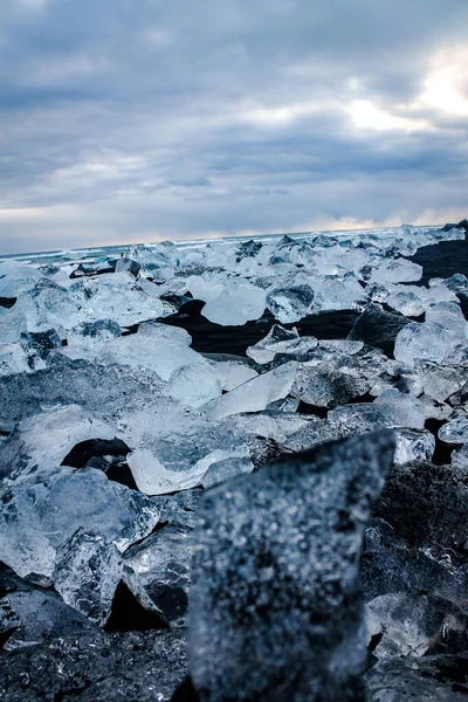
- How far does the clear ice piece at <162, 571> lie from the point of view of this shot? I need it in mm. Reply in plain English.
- The camera is separated from the clear ice piece at <162, 571> by 1444 millimetres.
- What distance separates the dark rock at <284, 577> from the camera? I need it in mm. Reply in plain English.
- The estimated depth of the dark rock at <284, 577> from the camera is 735 millimetres.
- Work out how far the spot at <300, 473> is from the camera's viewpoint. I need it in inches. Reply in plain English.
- From where the picture was taken, the spot at <300, 473> is about 29.6 inches away.
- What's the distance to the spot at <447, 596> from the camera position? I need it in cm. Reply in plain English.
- The distance between the lens and the spot at <447, 596> is 137.2 centimetres.
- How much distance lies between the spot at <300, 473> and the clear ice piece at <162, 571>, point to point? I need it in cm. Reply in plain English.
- From the spot at <300, 473> to the clear ice piece at <162, 571> it is 78.8 centimetres.
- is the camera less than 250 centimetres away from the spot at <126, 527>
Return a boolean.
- true
